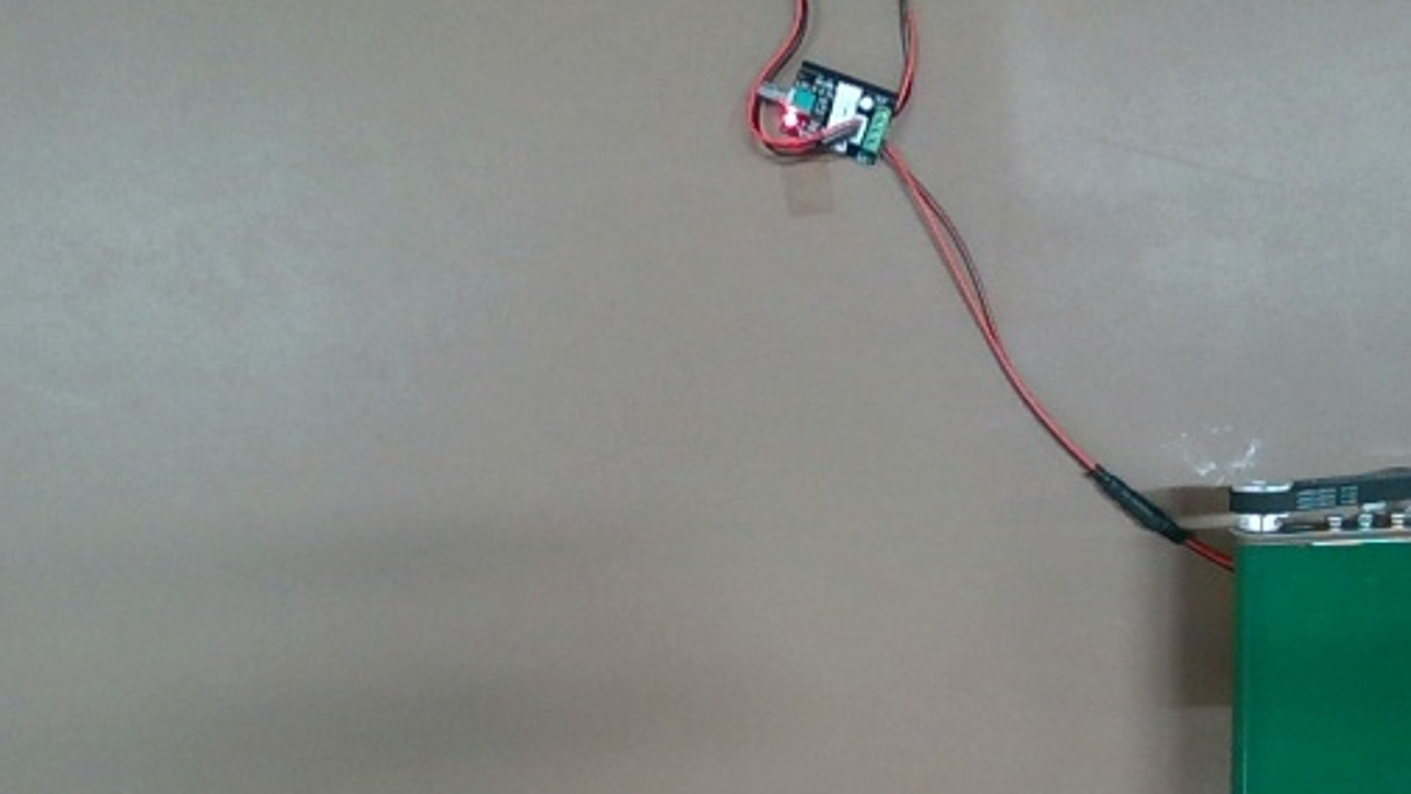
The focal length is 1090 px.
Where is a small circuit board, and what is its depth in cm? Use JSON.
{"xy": [828, 99], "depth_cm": 51.8}
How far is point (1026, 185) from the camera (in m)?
0.53
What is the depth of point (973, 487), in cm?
55.5
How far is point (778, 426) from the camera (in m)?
0.55
